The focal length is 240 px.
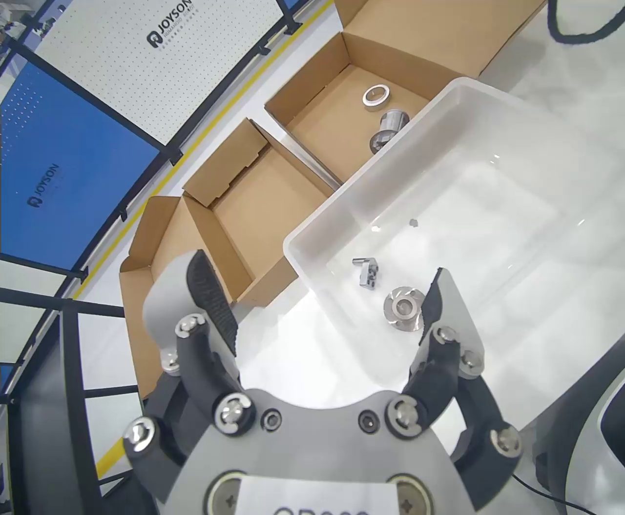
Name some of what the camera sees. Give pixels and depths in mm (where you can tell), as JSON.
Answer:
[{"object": "tabletop", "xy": [293, 341], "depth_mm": 357}, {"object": "flanged disc", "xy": [402, 307], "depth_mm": 288}, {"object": "small bracket", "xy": [367, 272], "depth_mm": 312}, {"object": "clear tray", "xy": [313, 229]}]

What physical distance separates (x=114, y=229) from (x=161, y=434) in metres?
2.515

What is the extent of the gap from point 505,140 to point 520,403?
295mm

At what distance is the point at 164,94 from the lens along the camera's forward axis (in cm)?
158.7

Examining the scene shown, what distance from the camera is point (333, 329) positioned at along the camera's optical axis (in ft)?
1.089

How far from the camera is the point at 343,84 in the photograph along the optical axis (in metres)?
0.456

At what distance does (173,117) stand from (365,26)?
1886mm

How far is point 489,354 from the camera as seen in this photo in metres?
0.244

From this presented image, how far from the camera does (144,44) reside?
1.333 metres

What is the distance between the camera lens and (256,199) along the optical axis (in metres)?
0.470

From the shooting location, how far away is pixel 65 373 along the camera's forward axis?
367mm

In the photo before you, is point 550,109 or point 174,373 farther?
point 550,109

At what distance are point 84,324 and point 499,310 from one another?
8.077ft

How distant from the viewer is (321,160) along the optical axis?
43.3cm

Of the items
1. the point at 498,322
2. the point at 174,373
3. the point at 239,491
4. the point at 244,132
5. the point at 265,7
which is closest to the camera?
the point at 239,491

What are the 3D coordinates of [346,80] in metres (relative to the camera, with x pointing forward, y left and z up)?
(0.455, -0.073, 0.358)

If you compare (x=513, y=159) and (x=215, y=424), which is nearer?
(x=215, y=424)

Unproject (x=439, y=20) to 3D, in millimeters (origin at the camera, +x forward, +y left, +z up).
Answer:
(304, -186, 344)
